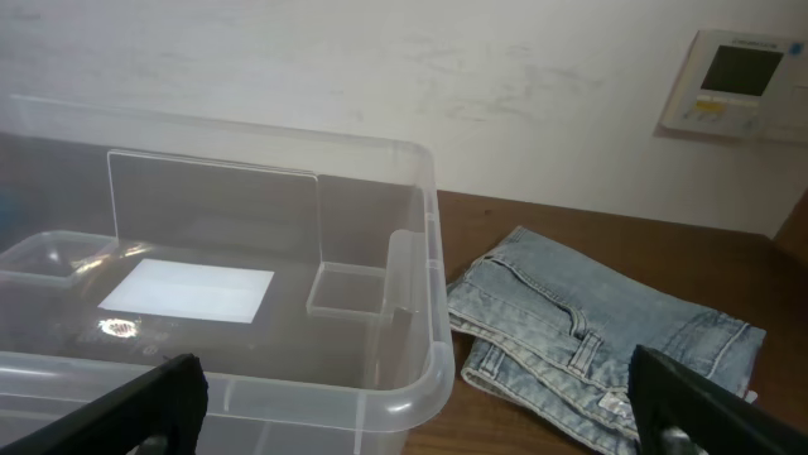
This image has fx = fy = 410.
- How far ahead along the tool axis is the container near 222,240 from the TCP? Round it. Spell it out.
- Twenty-nine centimetres.
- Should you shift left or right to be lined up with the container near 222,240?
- Left.
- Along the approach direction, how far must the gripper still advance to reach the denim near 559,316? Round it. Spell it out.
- Twenty-one centimetres.
